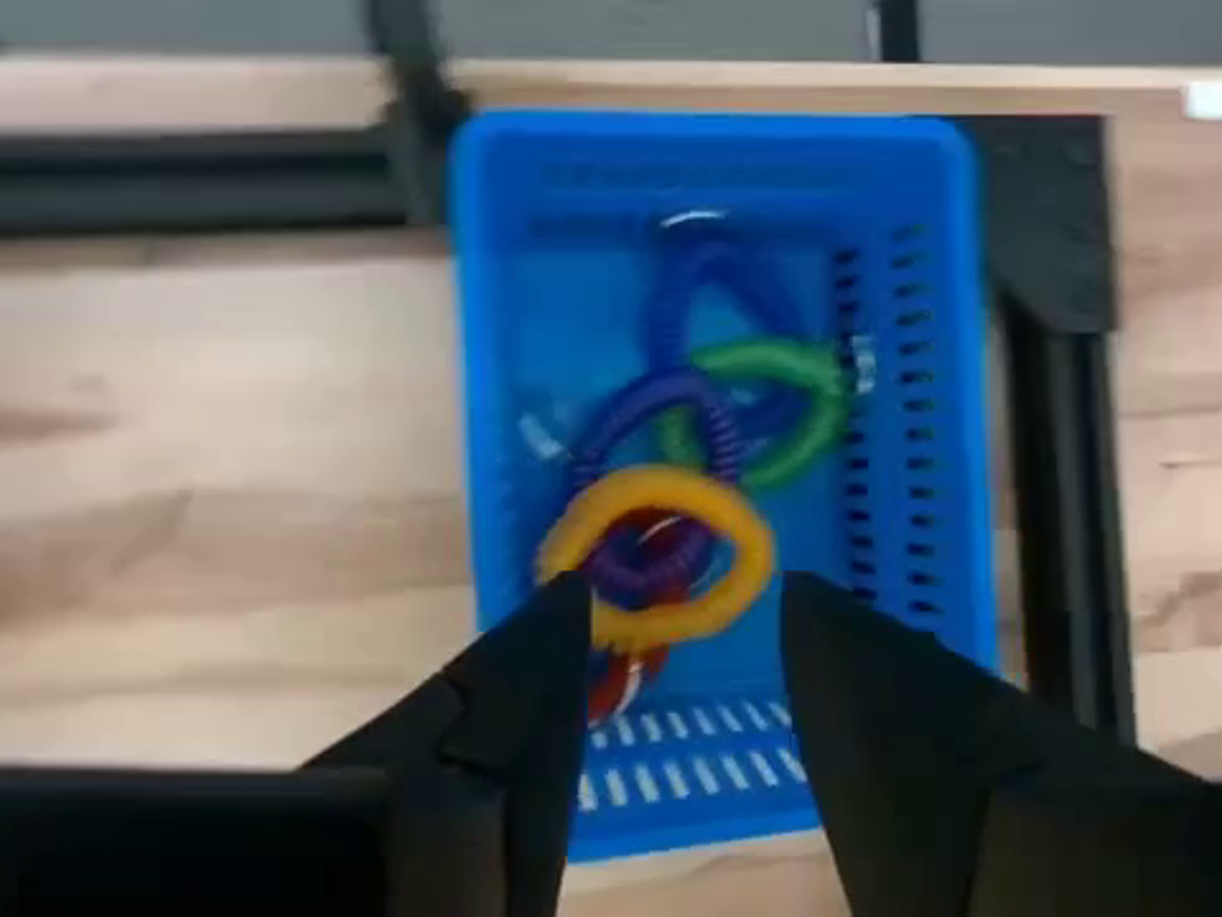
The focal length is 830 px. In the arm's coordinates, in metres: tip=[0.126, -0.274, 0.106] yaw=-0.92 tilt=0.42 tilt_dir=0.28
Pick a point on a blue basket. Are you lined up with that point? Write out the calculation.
Blue basket: pixel (938, 383)
Going straight down, the gripper lands at: (595, 555)
Offset right in the picture ~ 0.078 m
Offset up in the picture ~ 0.041 m
Picture right, in the arm's axes = (cos(yaw), sin(yaw)) = (cos(-0.92), sin(-0.92)) = (0.606, -0.796)
Picture up, in the arm's axes = (-sin(yaw), cos(yaw)) = (0.796, 0.606)
Move = offset right * picture right + offset up * picture up = 0.078 * (0.606, -0.796) + 0.041 * (0.796, 0.606) = (0.080, -0.037) m
Goal = tip + move = (0.126, -0.274) + (0.080, -0.037) = (0.206, -0.311) m
Distance to move = sqrt(0.080**2 + (-0.037)**2) = 0.088 m
Lined up (within 0.02 m)? 0.088 >= 0.02, so no
